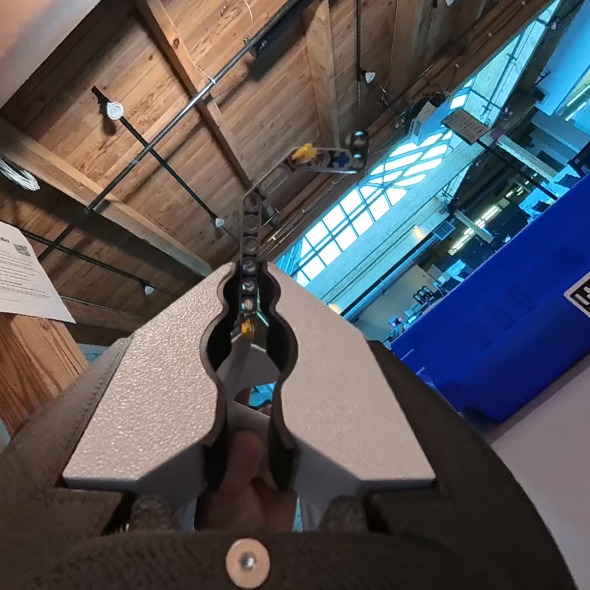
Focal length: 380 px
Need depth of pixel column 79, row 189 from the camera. The camera is 272.2cm from pixel column 79, row 189.
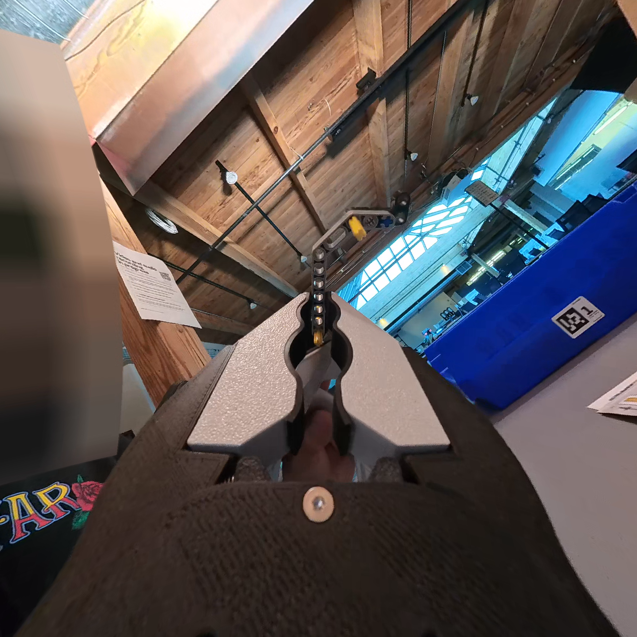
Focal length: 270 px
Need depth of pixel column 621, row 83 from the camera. The camera is 128.5cm from pixel column 621, row 83.
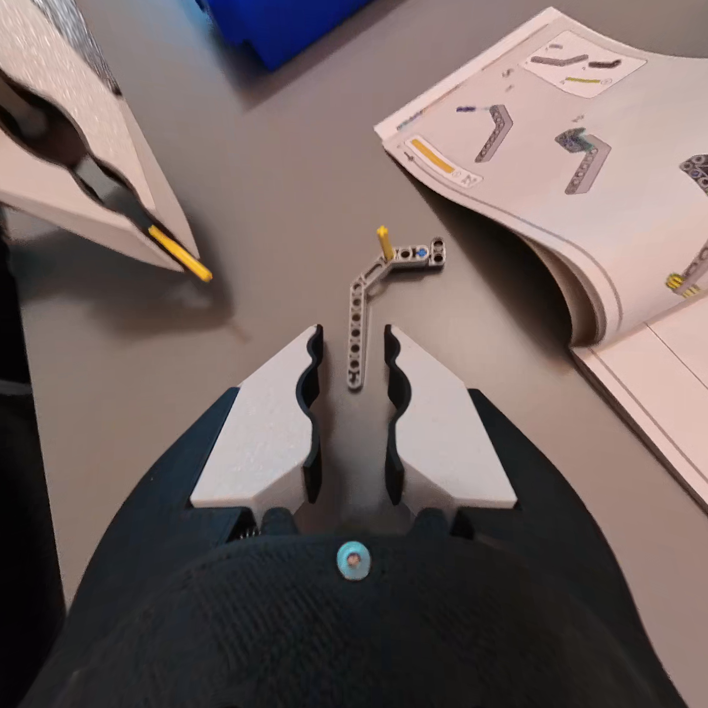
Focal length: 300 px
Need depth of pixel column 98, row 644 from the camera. The camera is 4.4cm from pixel column 98, row 644.
